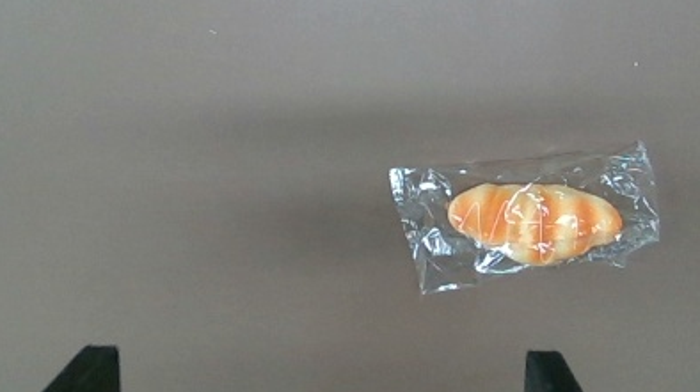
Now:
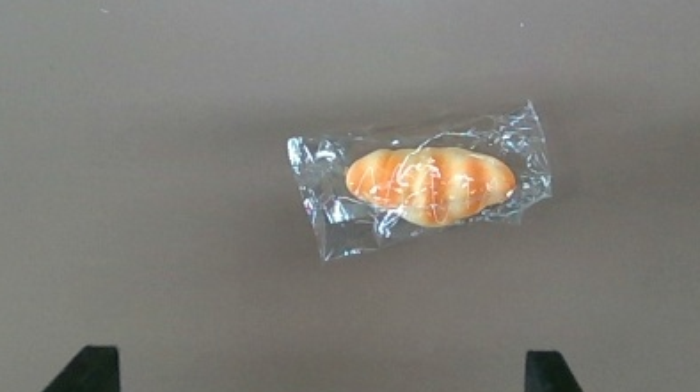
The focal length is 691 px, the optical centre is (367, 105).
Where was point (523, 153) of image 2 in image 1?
[630, 195]
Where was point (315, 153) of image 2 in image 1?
[418, 185]
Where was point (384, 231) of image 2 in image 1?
[487, 268]
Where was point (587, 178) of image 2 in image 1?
[695, 222]
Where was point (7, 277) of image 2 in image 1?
[100, 293]
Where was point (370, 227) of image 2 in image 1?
[471, 263]
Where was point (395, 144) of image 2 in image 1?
[500, 179]
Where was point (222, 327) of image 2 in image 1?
[312, 354]
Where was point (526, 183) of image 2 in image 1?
[634, 226]
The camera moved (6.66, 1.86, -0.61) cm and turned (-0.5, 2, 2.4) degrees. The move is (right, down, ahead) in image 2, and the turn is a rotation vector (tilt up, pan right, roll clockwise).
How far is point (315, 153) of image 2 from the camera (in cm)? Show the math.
In image 1: (418, 185)
Lens distortion: small
With the camera's turn undone = (418, 185) rotated by (0.5, -2, -2.4) degrees = (397, 177)
Disparity in x = 397 - 315 = 82 px
Pixels from centre = 397 - 367 = 30 px
Depth = (focal length * move right - pixels from centre * move ahead) / disparity = (691 * 6.66 - 30 * (-0.61)) / 82 = (4602.06 - (-18.3)) / 82 = 4620.36 / 82 = 56.3 cm
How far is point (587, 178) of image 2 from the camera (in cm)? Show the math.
In image 1: (695, 222)
Lens distortion: small
With the camera's turn undone = (695, 222) rotated by (0.5, -2, -2.4) degrees = (670, 201)
Disparity in x = 670 - 587 = 83 px
Pixels from centre = 670 - 367 = 303 px
Depth = (focal length * move right - pixels from centre * move ahead) / disparity = (691 * 6.66 - 303 * (-0.61)) / 83 = (4602.06 - (-184.83)) / 83 = 4786.89 / 83 = 57.7 cm
